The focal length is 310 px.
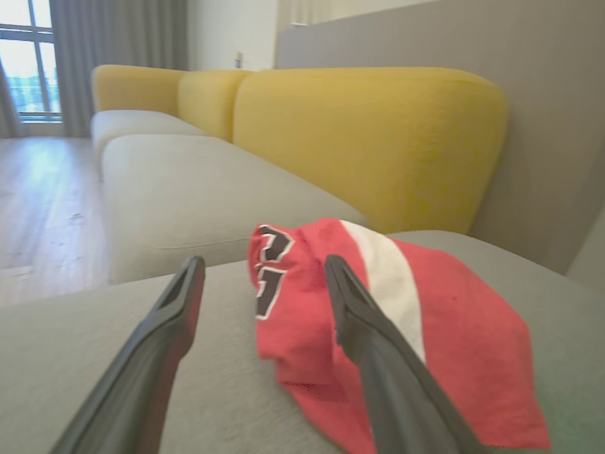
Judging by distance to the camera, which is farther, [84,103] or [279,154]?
[84,103]

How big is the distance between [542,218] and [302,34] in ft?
4.309

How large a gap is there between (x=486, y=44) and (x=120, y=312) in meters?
1.059

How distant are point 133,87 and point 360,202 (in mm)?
2222

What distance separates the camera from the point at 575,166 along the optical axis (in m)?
0.749

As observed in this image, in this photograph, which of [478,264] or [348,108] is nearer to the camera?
[478,264]

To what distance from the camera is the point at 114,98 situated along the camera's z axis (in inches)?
86.29

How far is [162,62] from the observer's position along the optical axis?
9.853 ft

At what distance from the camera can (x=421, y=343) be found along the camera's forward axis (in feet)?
0.659

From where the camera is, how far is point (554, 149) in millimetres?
777

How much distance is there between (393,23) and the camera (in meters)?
1.109

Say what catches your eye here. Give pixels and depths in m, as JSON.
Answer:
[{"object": "yellow backrest", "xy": [364, 139], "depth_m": 0.830}]

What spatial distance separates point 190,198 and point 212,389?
486 mm

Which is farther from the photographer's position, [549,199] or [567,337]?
[549,199]

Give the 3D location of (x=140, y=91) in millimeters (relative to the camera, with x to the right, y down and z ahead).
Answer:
(-1241, -1044, 2250)

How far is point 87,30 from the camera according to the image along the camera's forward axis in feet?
8.429

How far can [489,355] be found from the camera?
0.215m

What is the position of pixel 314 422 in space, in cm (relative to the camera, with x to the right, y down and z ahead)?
(0.8, 13.0, 20.1)
